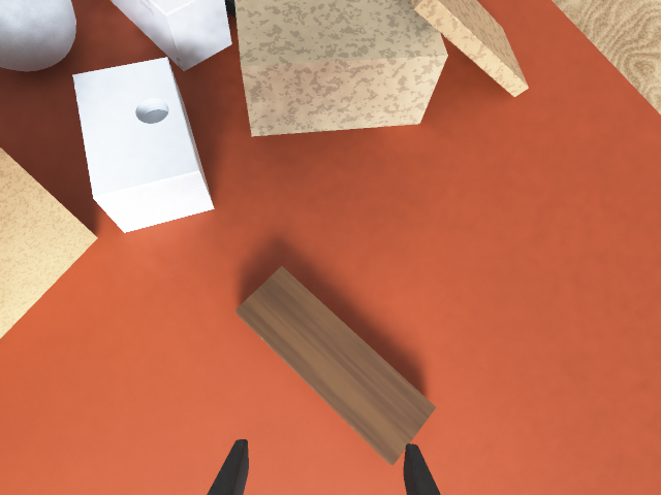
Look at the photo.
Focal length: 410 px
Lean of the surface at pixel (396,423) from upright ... 90 deg
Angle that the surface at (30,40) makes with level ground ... 87 deg
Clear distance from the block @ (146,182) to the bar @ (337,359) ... 5 cm
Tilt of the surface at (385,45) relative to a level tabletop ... 0 deg
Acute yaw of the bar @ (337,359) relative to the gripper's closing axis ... 41 deg
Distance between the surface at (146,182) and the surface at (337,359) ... 11 cm
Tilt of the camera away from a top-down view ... 24 deg
